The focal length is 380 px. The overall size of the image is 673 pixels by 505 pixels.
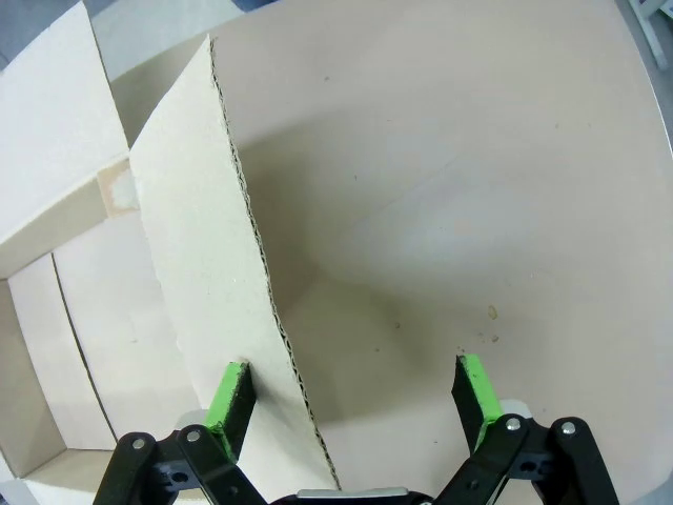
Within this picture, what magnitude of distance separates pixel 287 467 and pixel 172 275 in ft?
0.340

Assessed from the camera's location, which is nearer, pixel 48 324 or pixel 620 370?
pixel 620 370

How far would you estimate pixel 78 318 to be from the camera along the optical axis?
34.6 cm

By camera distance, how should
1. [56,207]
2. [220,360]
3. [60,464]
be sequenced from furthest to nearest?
[60,464] → [56,207] → [220,360]

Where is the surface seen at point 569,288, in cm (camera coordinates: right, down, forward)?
(18.7, 2.3, 26.7)

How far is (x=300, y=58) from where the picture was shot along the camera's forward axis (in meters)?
0.287

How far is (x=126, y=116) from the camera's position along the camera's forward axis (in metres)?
0.317

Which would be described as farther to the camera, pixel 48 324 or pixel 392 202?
pixel 48 324

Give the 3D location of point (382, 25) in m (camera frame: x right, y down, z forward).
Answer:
(0.037, -0.195, 0.274)

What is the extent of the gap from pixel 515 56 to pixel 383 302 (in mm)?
232

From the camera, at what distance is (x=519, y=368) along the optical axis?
10.97 inches

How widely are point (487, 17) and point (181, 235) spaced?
0.293 m

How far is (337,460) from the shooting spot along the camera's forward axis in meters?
0.311

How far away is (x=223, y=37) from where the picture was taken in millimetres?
296

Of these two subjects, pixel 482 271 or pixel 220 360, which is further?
pixel 482 271

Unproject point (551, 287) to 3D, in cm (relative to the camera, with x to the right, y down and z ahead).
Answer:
(17.0, 2.2, 26.9)

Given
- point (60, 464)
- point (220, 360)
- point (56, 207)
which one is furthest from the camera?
point (60, 464)

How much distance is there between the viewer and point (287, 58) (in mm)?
289

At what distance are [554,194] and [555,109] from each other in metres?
0.070

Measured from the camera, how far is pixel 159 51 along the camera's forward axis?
308 millimetres

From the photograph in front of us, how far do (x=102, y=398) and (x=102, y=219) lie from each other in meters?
0.200

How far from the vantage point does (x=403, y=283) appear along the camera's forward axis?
289mm

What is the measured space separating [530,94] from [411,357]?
23.4cm
